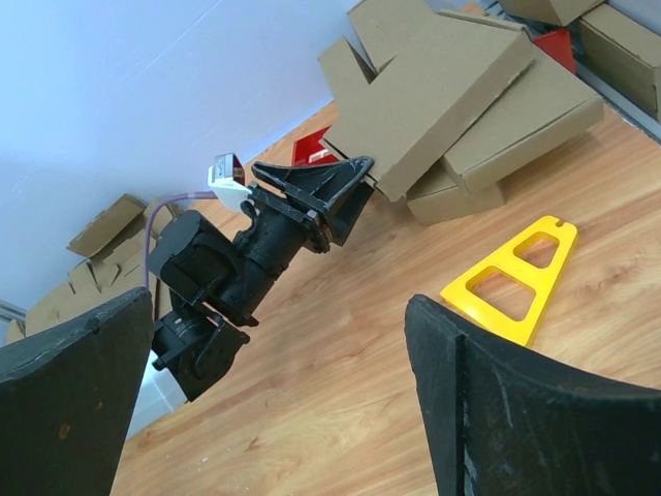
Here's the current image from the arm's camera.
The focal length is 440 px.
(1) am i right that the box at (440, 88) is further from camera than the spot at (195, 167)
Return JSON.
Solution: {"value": false}
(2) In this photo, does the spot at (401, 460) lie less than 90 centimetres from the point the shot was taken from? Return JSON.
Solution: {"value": true}
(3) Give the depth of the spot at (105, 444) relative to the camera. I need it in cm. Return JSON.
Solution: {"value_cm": 10.9}
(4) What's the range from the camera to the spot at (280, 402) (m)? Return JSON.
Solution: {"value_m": 0.512}
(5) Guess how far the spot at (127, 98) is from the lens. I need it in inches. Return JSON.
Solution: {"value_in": 27.5}
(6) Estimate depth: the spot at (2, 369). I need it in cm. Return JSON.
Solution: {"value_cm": 7.6}
